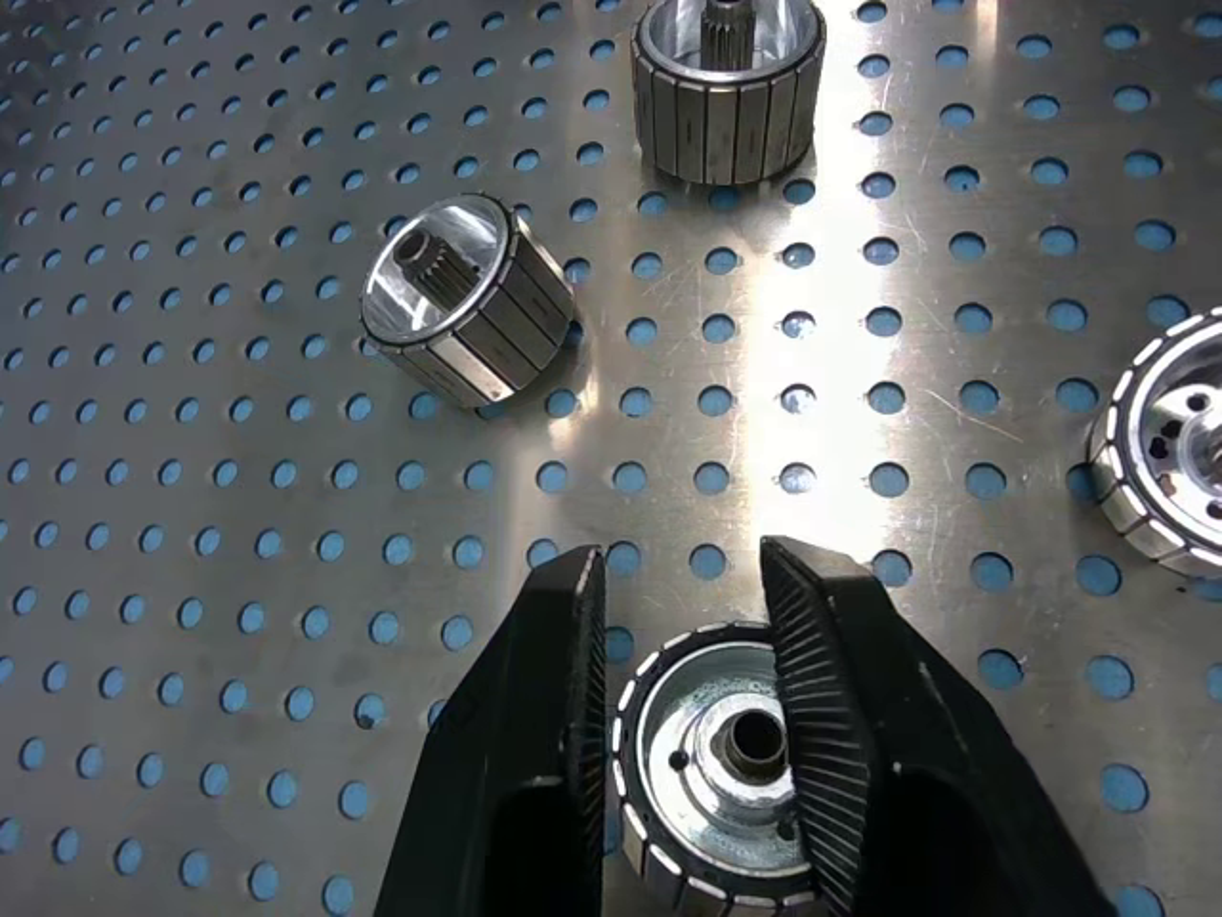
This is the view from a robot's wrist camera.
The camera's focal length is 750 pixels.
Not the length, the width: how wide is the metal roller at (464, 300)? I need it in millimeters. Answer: Approximately 37 millimeters.
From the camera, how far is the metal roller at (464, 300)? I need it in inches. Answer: Approximately 5.3 inches.
